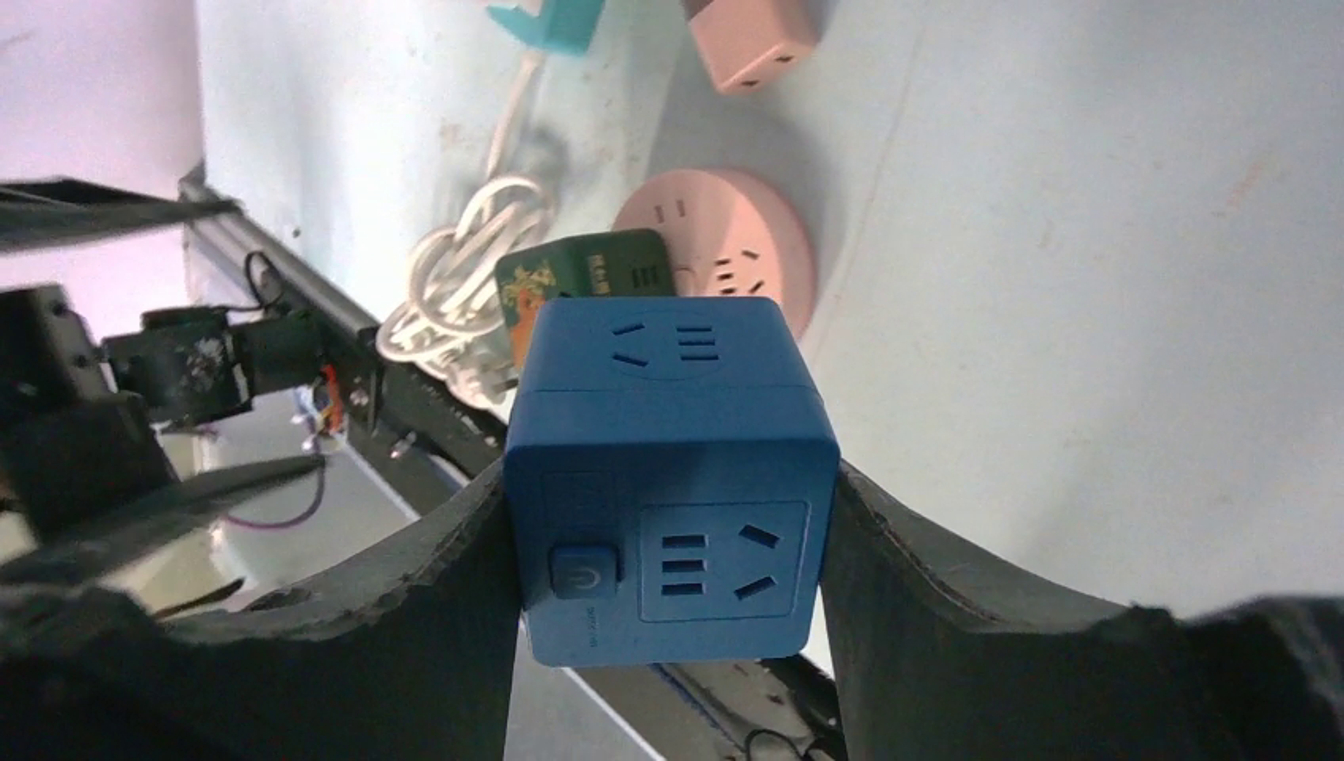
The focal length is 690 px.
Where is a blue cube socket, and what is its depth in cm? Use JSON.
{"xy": [674, 452], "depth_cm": 11.4}
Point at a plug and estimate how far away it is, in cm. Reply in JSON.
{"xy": [753, 35], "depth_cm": 26.3}
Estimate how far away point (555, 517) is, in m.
0.12
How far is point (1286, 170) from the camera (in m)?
0.20
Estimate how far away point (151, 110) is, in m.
0.68
